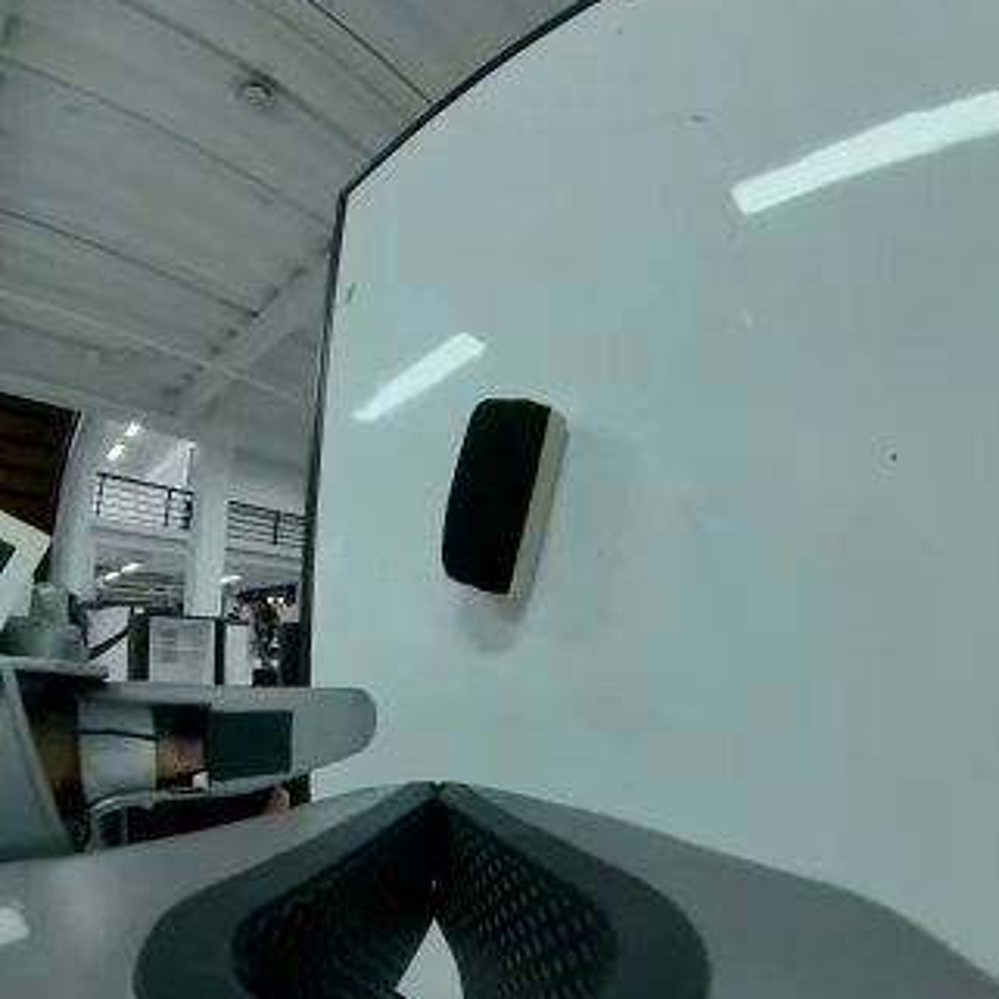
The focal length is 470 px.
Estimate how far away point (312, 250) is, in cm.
154.2
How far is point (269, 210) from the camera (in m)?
1.34
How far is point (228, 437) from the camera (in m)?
2.56
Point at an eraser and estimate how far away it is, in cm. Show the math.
Location: (502, 499)
Opposite edges: (476, 589), (527, 400)
Apparent size = √((527 − 476)² + (589 − 400)²) = 196 px
True size ≈ 10.4 cm
Depth = focal length × true size / apparent size = 470 × 10.4 / 196 = 24.9 cm
